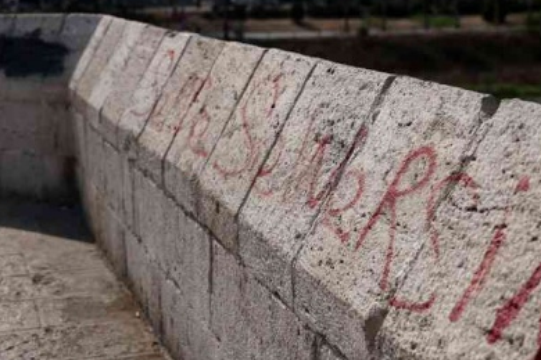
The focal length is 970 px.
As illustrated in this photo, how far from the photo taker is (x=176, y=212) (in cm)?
337

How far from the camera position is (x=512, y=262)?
165 cm

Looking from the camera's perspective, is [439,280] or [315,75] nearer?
[439,280]

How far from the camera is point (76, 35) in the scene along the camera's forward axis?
562 cm

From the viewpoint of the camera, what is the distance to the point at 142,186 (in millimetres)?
3873

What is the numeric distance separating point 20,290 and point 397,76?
2715 mm

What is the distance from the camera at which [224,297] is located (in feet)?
9.54

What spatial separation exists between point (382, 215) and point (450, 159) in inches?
8.3

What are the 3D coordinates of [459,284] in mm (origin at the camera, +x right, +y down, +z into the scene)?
(334, 185, 1744)

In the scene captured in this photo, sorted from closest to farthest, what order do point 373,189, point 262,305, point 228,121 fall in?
1. point 373,189
2. point 262,305
3. point 228,121

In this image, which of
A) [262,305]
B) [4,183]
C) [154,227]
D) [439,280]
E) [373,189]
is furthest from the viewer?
[4,183]

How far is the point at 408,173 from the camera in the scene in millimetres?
2035

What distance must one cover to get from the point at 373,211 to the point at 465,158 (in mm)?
278

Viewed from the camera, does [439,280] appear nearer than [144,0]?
Yes

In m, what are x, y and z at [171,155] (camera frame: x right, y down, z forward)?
(-0.35, -0.09, 3.39)

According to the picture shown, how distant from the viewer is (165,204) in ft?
11.6

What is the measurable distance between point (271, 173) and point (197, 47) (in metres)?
1.23

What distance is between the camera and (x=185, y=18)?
55.5 metres

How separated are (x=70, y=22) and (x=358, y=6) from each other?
211ft

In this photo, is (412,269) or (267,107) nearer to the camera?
(412,269)

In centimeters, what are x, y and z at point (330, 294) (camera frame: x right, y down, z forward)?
(13, 25, 210)

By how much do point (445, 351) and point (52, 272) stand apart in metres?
3.29

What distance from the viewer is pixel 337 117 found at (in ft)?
7.95
